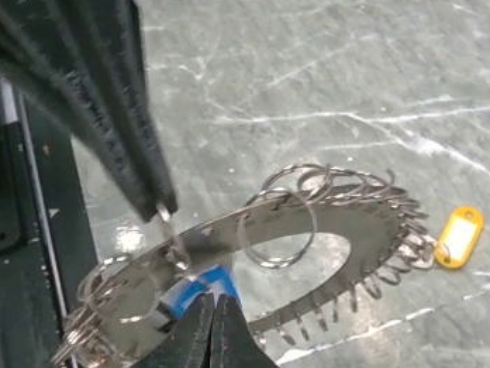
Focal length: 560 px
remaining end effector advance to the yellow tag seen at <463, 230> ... 6.6 inches
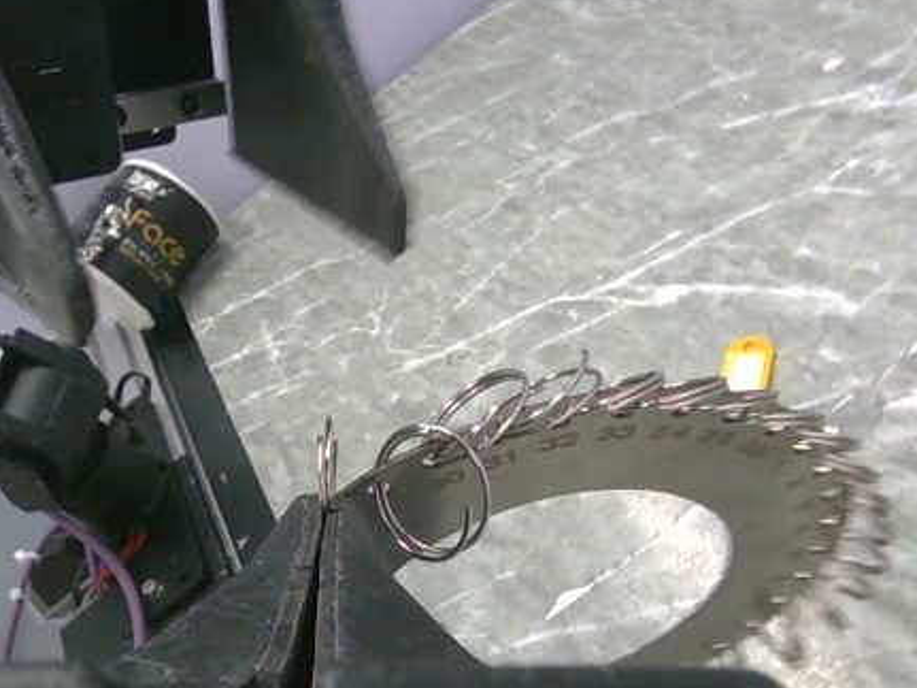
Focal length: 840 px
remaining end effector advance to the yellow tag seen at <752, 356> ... 8.0 inches
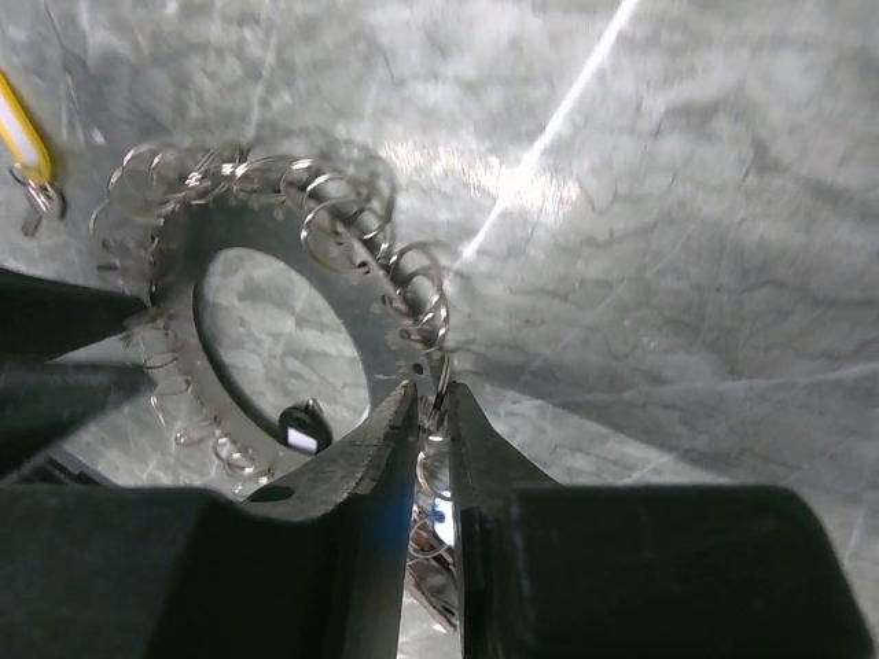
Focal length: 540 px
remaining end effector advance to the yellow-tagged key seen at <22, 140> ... 4.3 inches
